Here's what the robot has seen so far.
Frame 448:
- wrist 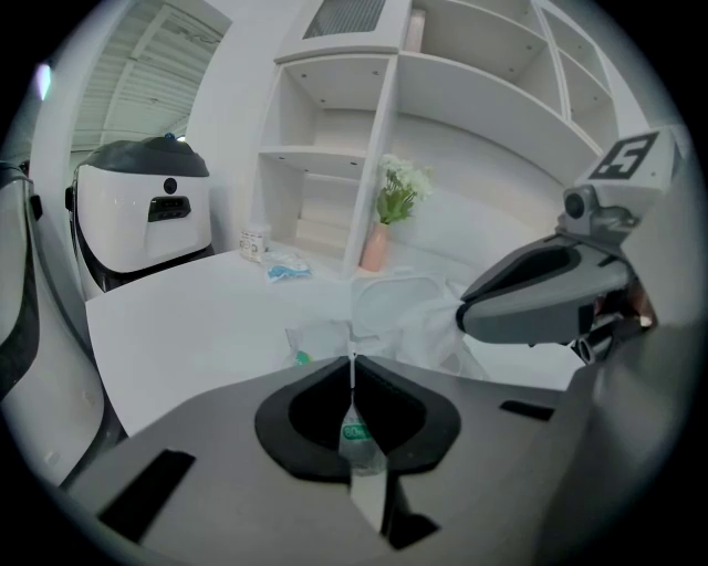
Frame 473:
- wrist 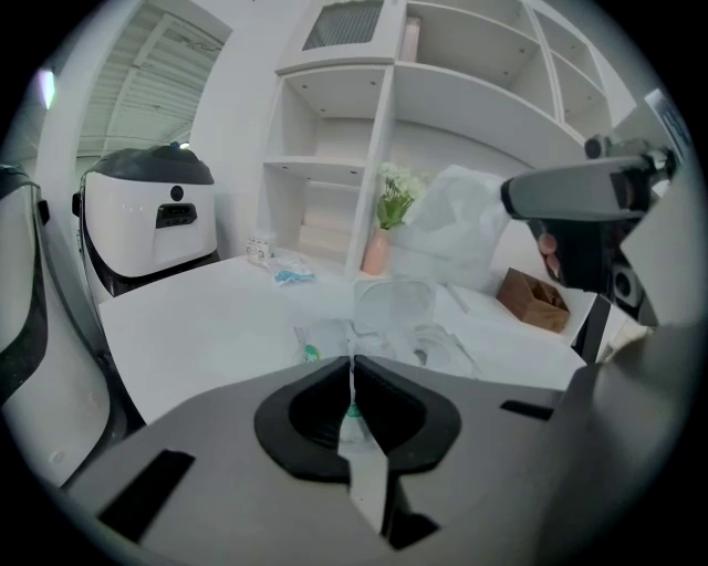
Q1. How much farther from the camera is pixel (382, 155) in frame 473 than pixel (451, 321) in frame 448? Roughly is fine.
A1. 234 millimetres

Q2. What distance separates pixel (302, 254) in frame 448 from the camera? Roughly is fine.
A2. 418 millimetres

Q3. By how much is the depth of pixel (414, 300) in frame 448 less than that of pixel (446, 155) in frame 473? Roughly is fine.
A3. 280 millimetres

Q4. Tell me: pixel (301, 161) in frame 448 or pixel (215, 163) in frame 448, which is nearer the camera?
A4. Pixel (301, 161) in frame 448

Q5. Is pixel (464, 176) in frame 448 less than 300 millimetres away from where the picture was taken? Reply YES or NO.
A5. NO

